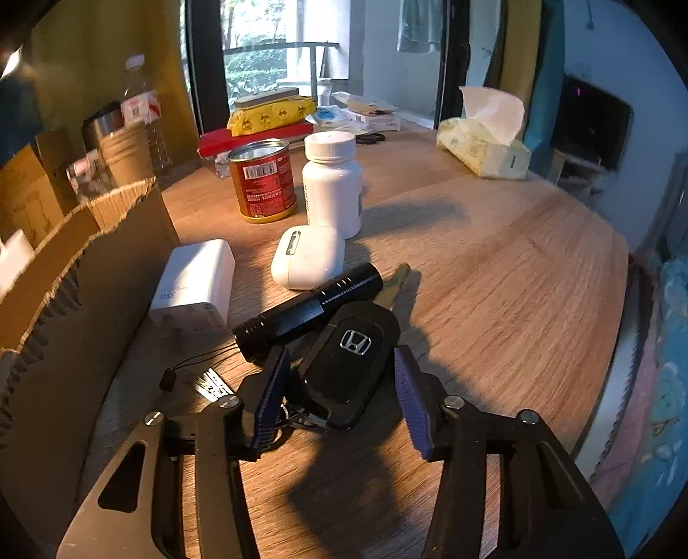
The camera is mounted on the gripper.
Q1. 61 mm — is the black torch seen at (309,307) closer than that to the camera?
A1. no

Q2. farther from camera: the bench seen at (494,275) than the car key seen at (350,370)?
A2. yes

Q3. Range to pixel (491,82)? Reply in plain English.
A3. In this image, the depth of pixel (491,82) is roughly 646 mm.

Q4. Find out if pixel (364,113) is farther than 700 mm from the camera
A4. no

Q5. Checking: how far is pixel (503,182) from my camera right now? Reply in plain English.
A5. The camera sees pixel (503,182) at a depth of 285 mm.

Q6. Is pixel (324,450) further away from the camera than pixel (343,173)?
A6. no

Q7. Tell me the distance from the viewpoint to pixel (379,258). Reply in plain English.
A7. From the lens, pixel (379,258) is about 186 mm away.

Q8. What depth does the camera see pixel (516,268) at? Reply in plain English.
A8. The estimated depth of pixel (516,268) from the camera is 174 mm.

